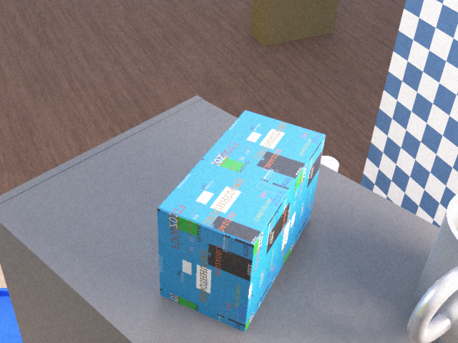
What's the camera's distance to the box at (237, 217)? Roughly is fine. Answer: I'd estimate 33 cm.
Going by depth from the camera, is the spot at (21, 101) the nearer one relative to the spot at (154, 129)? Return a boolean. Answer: False
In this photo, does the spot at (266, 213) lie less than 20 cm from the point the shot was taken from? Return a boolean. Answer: False
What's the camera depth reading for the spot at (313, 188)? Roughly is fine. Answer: It's 42 cm away.
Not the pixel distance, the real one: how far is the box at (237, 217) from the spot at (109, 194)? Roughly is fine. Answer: Straight line: 16 cm.
